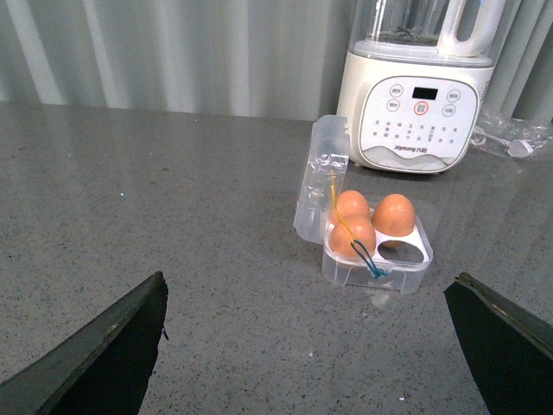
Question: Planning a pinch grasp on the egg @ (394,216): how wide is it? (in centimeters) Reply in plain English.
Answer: A gripper closing on the egg @ (394,216) needs an opening of about 4.0 centimeters.

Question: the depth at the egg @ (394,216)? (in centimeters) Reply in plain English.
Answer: Relative to the camera, the egg @ (394,216) sits at a depth of 34.0 centimeters.

